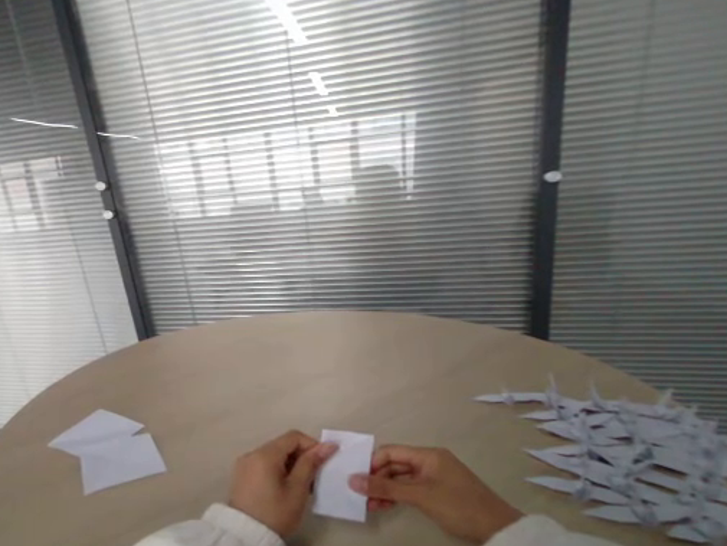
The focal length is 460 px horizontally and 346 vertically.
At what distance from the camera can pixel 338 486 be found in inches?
15.11

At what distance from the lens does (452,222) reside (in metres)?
1.220

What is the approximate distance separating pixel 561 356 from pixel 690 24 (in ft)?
3.053

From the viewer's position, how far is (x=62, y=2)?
1008 mm

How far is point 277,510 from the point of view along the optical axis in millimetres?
330

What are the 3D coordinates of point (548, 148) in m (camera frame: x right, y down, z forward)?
(0.389, -0.369, 1.181)

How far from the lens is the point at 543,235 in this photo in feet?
4.004

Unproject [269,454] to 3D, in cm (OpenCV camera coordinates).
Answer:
(-7.6, 19.6, 36.4)

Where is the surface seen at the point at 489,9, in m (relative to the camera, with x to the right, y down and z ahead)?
(0.248, -0.740, 1.094)

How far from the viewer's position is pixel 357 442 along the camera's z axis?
402mm

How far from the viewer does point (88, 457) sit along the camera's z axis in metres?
0.462

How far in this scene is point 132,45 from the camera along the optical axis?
1086 mm

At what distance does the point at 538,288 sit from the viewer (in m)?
1.285

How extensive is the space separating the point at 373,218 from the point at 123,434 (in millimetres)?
1097
